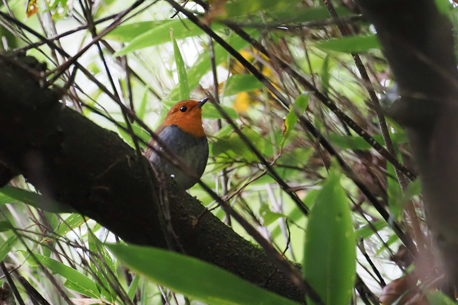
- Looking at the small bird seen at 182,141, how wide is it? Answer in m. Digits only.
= 0.06
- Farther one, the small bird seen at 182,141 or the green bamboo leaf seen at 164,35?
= small bird
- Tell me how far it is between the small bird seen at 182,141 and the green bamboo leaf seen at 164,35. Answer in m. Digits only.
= 0.17
